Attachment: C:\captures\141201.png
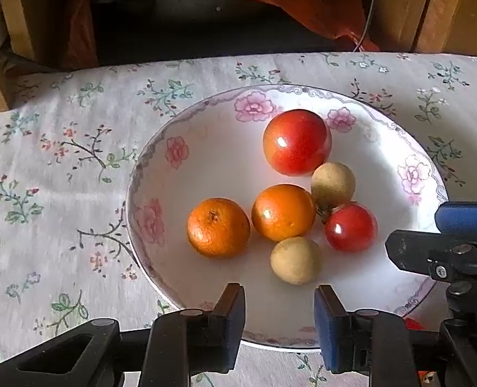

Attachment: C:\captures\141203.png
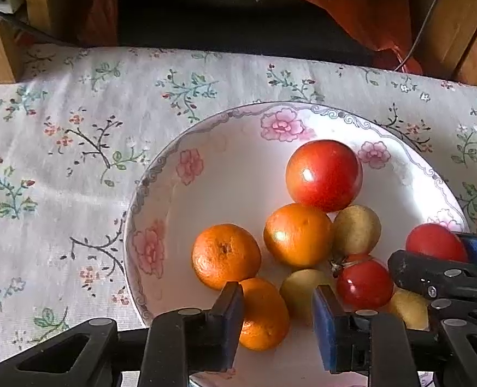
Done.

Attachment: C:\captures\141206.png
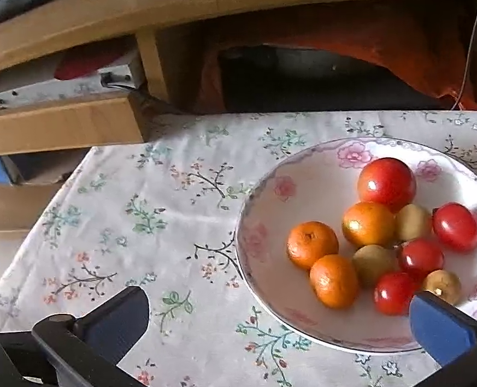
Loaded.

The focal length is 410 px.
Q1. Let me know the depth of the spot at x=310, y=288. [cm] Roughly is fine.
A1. 25

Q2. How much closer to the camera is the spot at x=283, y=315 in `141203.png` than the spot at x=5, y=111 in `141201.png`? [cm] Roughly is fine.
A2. 15

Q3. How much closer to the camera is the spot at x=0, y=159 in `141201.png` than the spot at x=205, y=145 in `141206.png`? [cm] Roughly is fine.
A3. 12

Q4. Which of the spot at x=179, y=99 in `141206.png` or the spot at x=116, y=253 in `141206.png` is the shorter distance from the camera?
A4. spot at x=116, y=253 in `141206.png`

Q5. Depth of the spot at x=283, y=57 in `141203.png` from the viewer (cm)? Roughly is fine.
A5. 33

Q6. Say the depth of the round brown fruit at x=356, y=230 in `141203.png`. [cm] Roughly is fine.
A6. 21

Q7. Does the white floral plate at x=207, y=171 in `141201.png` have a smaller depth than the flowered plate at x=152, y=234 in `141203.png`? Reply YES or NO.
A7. NO

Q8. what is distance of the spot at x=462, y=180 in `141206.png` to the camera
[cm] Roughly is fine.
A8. 28

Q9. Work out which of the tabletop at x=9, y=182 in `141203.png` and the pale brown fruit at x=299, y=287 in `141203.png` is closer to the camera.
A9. pale brown fruit

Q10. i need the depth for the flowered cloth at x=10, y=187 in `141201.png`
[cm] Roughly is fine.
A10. 27

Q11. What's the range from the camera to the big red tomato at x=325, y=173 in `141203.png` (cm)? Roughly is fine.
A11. 21

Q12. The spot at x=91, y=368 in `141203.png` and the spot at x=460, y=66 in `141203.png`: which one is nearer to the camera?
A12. spot at x=91, y=368 in `141203.png`

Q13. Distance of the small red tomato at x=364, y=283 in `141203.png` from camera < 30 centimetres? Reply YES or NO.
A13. YES

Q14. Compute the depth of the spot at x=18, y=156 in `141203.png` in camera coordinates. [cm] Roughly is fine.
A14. 25

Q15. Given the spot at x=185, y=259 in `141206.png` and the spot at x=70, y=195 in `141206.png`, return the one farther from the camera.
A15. spot at x=70, y=195 in `141206.png`

